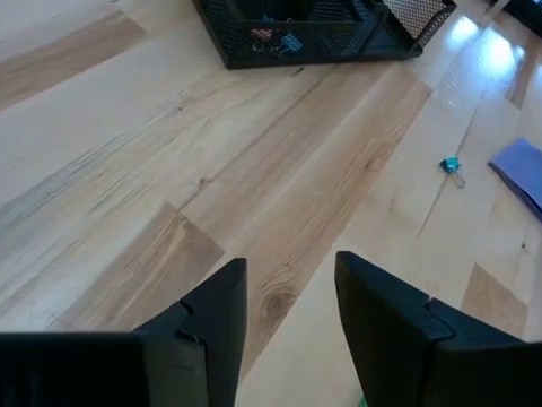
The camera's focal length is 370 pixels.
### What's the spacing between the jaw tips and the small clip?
approx 227 mm

